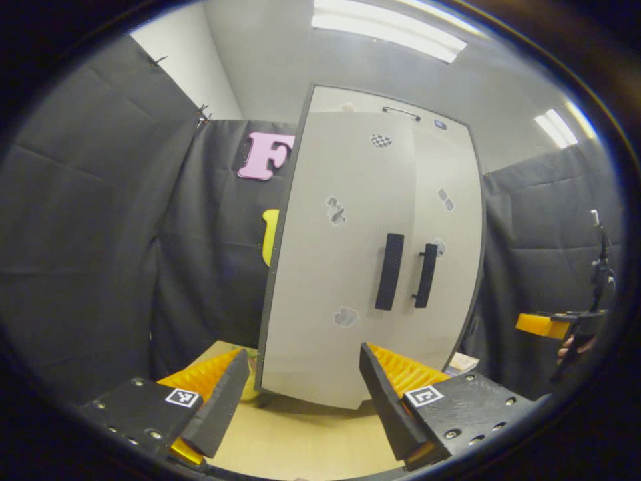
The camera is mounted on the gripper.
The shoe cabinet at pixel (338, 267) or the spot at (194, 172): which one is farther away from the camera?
The spot at (194, 172)
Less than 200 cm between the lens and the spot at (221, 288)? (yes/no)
Yes
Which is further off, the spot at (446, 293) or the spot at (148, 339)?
The spot at (148, 339)
